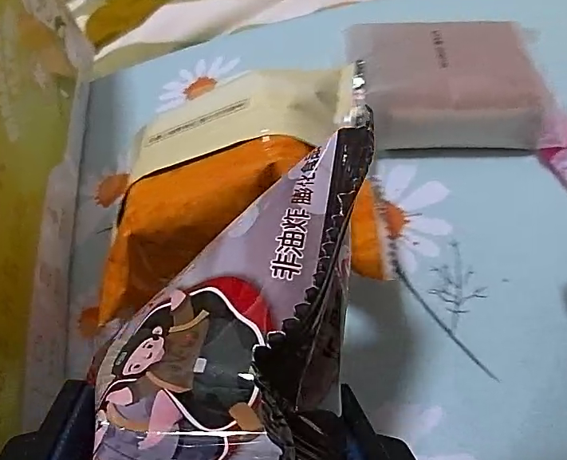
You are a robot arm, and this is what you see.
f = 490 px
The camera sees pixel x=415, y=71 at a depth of 0.186 m.
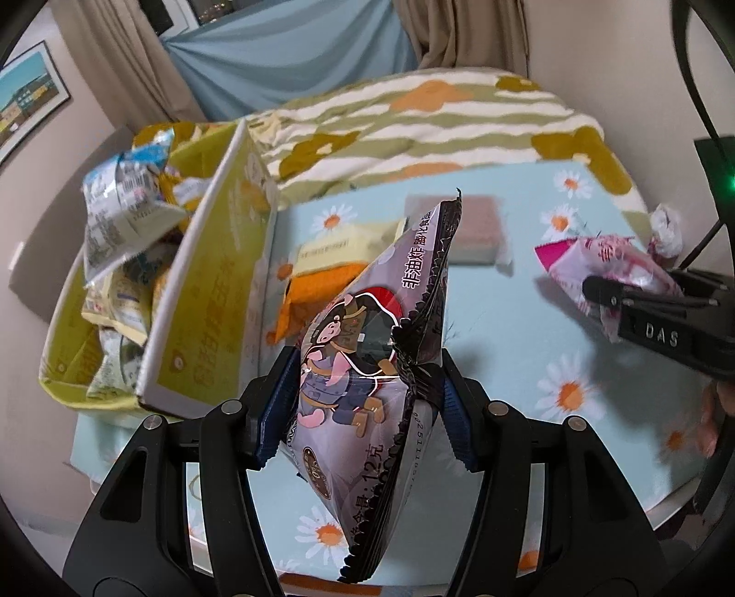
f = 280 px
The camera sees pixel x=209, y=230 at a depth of 0.175 m.
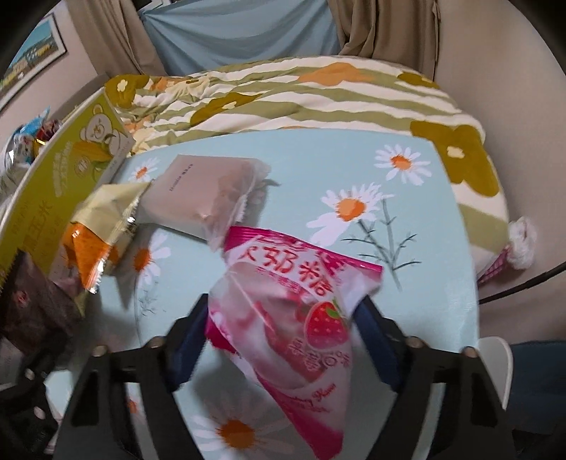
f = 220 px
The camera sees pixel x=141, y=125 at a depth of 0.713 m.
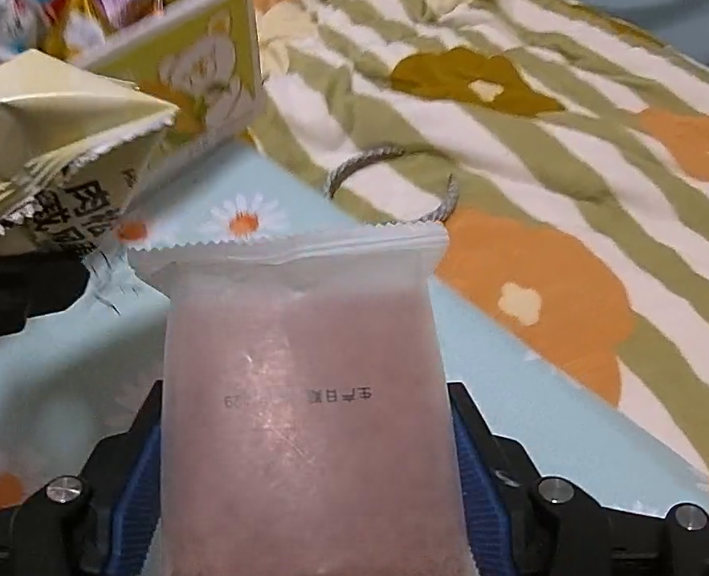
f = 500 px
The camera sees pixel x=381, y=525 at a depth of 0.082 m.
